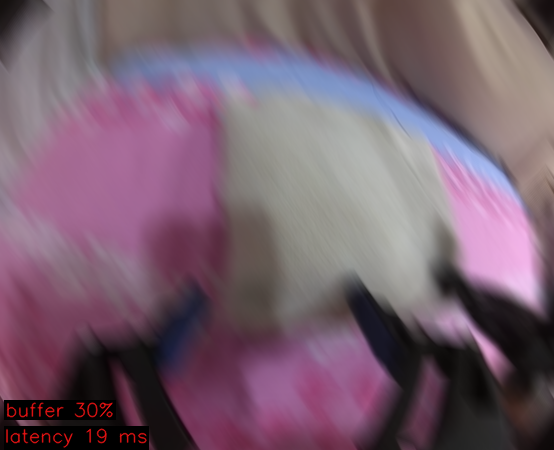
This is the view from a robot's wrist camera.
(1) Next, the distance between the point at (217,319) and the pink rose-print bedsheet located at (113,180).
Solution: About 20 centimetres, straight-line.
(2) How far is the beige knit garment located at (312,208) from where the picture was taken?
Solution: I'd estimate 15 centimetres.
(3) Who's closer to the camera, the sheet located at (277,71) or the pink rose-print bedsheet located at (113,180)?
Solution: The pink rose-print bedsheet.
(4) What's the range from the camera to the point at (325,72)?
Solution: That's 38 centimetres.
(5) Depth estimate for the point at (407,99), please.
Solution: Estimated at 45 centimetres.
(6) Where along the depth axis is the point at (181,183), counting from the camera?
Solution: That's 21 centimetres.
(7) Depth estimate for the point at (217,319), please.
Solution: 16 centimetres from the camera.
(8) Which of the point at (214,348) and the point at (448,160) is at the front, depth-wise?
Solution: The point at (214,348) is nearer the lens.
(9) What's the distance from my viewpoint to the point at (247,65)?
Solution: Roughly 34 centimetres from the viewpoint.
